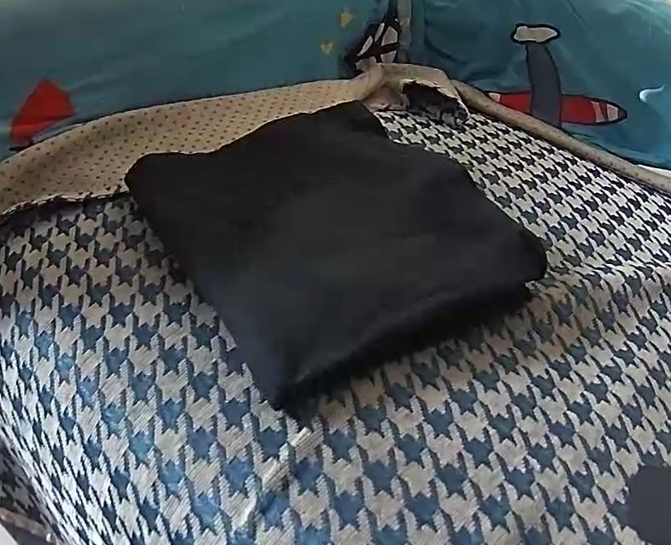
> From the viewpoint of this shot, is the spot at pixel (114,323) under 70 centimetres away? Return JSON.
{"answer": true}
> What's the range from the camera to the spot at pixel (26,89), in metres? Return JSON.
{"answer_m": 0.403}
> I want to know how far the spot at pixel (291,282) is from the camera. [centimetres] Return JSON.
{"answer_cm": 34.2}
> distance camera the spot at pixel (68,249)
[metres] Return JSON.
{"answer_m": 0.384}
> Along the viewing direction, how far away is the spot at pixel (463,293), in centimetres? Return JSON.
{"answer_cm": 34.6}
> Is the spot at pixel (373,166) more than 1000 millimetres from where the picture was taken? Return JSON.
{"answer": false}
